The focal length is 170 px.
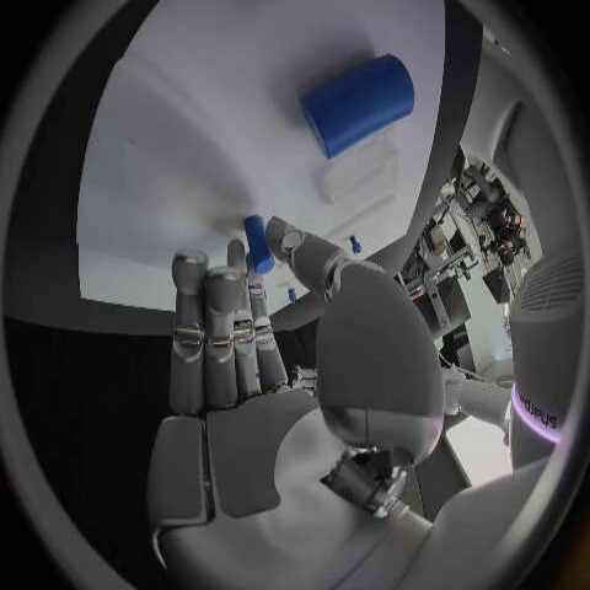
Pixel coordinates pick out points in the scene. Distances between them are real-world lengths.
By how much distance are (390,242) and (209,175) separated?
0.34 meters

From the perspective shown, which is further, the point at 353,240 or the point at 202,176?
the point at 353,240

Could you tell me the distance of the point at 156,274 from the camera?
0.15m

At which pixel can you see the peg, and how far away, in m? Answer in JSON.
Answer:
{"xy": [257, 240], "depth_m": 0.120}

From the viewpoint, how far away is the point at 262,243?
11.9 centimetres

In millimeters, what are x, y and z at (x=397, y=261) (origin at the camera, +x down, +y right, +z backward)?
(-81, 335, -449)

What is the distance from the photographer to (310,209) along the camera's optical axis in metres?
0.16

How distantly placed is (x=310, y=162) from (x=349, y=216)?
93mm

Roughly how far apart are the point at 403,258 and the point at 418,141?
41.9 centimetres

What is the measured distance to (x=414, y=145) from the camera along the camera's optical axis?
11.2 cm

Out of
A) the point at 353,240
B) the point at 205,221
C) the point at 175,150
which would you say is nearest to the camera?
the point at 175,150

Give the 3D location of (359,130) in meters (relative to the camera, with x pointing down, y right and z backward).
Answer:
(-0.070, 0.037, -0.068)

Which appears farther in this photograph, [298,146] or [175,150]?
[298,146]

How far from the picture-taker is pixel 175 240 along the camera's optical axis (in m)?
0.12

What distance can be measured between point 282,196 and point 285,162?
0.092ft

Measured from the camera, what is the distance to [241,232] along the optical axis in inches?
6.07

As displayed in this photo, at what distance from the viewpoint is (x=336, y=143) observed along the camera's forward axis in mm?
73

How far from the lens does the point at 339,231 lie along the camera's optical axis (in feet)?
0.66
